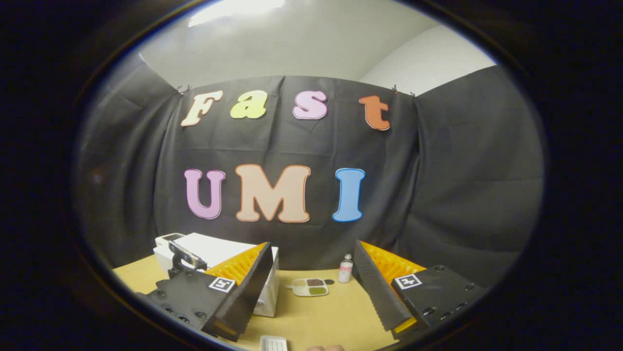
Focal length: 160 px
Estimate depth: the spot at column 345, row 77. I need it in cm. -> I'd estimate 193 centimeters.
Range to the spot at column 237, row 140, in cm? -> The depth is 75 centimeters.
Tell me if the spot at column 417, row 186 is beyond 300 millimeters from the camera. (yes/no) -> yes
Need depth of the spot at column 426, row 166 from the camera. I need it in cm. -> Depth: 76 centimeters.
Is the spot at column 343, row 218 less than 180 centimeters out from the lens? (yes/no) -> yes
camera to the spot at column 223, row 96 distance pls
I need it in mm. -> 764 millimeters or so.
